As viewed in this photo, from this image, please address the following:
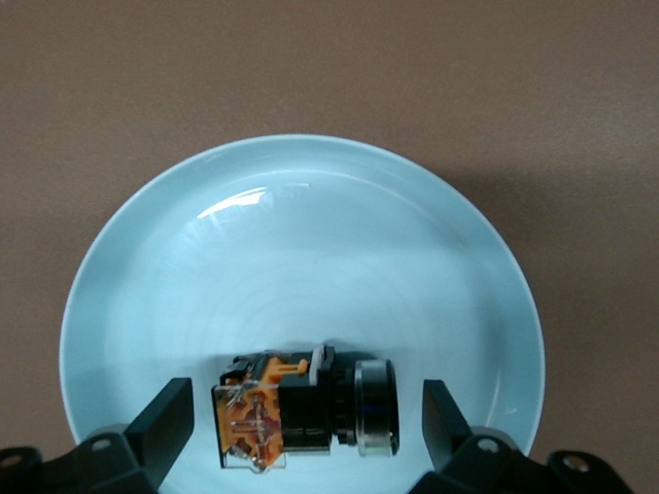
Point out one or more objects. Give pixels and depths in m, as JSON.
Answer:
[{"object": "orange switch", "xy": [298, 416], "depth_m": 0.141}, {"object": "blue plate", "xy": [308, 247], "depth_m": 0.158}]

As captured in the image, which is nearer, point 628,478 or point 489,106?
point 489,106

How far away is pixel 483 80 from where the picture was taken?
0.153 metres

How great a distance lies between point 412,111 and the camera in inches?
6.13

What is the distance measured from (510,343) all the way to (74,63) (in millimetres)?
203

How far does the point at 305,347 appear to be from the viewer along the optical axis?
165mm

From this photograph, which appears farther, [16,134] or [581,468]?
[16,134]

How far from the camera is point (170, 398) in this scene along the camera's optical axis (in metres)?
0.133

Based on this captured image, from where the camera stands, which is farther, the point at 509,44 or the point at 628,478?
the point at 628,478

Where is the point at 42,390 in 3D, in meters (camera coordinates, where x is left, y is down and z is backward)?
(0.129, 0.062, -0.176)

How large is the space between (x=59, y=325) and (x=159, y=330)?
0.048 metres

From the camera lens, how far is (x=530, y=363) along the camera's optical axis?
0.493 ft

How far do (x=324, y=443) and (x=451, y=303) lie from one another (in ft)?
0.234

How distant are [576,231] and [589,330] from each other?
0.142ft

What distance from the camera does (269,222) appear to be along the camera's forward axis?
157 mm

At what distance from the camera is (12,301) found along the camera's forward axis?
0.170 metres

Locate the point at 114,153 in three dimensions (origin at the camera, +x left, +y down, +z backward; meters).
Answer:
(0.088, -0.039, -0.160)

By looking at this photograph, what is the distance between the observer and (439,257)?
15.5 cm
